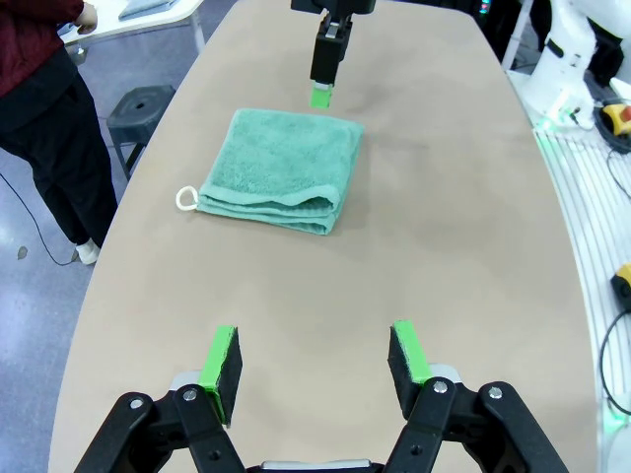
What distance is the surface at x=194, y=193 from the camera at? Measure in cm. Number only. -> 42.7
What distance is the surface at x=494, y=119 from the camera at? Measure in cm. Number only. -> 49.8
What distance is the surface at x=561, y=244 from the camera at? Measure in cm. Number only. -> 38.2
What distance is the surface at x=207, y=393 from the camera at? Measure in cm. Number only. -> 10.1
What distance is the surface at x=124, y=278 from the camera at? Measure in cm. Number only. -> 37.2
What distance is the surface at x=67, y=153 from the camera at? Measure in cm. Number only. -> 77.9
